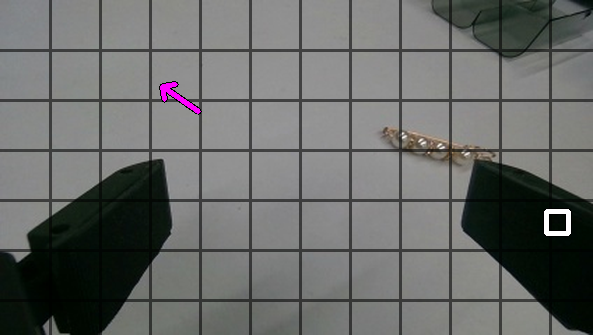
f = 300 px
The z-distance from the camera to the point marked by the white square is 6.5 cm.
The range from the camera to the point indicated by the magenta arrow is 19.3 cm.
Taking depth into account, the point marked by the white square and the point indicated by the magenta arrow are 20.2 cm apart.
